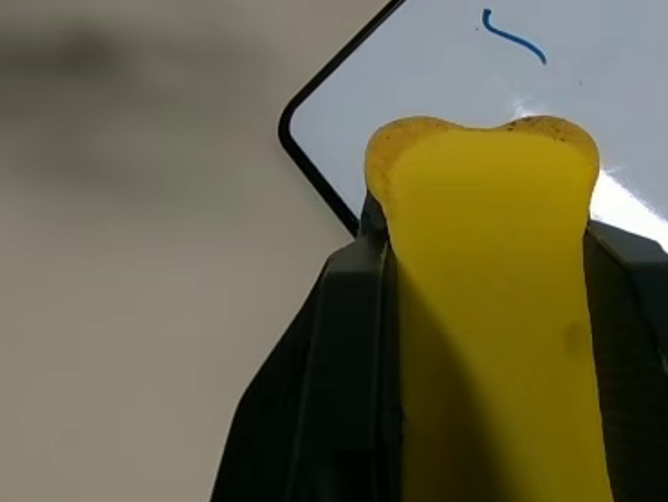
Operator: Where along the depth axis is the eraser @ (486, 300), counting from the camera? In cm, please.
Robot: 8.8 cm, roughly.
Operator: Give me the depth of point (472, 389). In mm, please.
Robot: 85 mm.
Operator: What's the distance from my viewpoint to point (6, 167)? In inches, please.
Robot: The depth is 10.9 in.
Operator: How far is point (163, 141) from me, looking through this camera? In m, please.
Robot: Point (163, 141) sits about 0.264 m away.
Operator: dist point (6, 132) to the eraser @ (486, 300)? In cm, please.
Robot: About 24.8 cm, straight-line.
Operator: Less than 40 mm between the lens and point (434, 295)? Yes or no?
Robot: no
